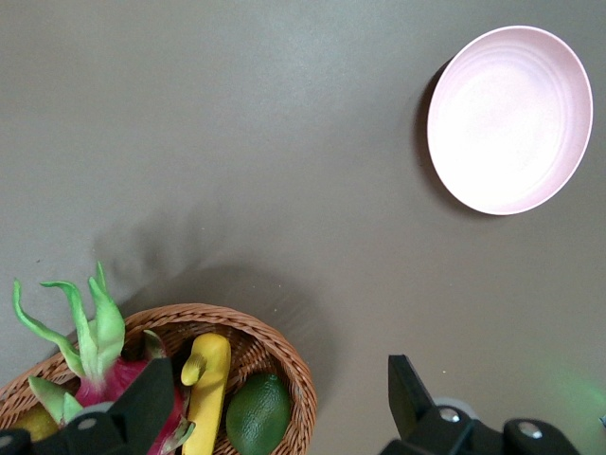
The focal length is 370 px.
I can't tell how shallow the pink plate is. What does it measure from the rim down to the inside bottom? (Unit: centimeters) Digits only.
1.9

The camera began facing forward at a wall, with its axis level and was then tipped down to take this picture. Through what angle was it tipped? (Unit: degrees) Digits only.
76

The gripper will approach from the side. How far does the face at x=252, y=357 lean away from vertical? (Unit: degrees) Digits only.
88

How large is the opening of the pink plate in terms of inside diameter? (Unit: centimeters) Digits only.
18.7

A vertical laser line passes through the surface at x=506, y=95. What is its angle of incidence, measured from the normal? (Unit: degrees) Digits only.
0

